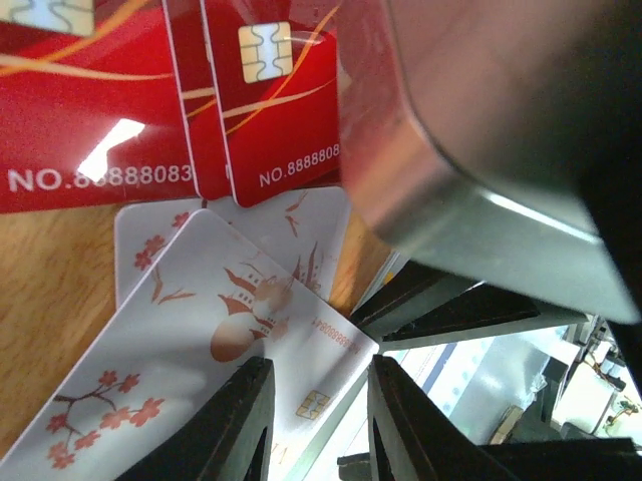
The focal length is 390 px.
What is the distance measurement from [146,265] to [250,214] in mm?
22

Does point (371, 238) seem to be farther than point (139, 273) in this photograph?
Yes

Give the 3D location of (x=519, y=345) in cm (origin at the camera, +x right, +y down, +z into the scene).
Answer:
(17.5, 9.4, 33.9)

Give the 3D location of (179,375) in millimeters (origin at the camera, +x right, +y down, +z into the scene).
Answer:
(-29, 28, 81)

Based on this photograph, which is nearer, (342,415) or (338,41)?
(338,41)

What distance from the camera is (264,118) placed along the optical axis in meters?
0.074

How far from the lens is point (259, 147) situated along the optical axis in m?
0.075

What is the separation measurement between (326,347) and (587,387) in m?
0.772

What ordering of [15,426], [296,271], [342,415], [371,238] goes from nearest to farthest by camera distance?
[15,426] → [296,271] → [371,238] → [342,415]

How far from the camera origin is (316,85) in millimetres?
80

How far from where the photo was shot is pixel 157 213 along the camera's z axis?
0.212 ft

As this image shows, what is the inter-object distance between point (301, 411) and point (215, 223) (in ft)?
0.248

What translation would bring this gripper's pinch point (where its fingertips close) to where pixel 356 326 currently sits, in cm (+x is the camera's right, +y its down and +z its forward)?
(1.2, -0.6, 2.8)

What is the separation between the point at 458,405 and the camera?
259mm

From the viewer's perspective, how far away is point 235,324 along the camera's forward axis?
0.286ft

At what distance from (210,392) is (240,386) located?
0.018 meters

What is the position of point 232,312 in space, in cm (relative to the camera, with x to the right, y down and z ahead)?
(-1.9, 1.6, 8.5)

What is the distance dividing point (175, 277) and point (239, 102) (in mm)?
33

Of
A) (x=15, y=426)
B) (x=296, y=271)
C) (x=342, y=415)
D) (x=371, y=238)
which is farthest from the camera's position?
(x=342, y=415)

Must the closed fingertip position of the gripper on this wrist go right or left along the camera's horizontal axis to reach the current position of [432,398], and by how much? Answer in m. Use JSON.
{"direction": "right", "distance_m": 0.062}

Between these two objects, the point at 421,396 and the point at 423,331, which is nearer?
the point at 421,396

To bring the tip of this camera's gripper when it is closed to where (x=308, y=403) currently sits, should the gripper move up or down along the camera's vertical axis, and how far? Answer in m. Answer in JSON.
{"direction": "down", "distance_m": 0.018}

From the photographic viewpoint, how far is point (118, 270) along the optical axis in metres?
0.063

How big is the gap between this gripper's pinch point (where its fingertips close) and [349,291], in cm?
3.1

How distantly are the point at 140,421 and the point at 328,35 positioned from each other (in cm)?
8.6

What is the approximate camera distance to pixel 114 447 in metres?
0.076

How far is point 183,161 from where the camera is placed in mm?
65
